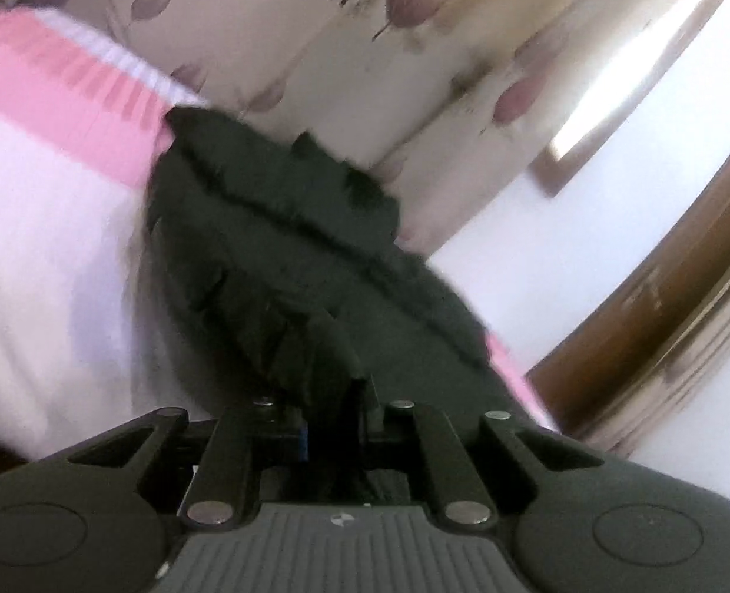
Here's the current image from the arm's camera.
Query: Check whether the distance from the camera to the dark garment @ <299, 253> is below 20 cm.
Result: no
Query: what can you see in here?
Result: dark garment, pink and white fabric, patterned curtain, wall, gripper
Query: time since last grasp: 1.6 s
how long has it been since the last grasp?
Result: it's been 1.6 seconds since the last grasp.
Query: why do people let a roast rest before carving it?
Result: resting helps the meat hold on to its juices when it's cut.
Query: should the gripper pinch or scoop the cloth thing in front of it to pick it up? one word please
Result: pinch
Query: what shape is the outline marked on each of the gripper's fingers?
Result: it's an oval.
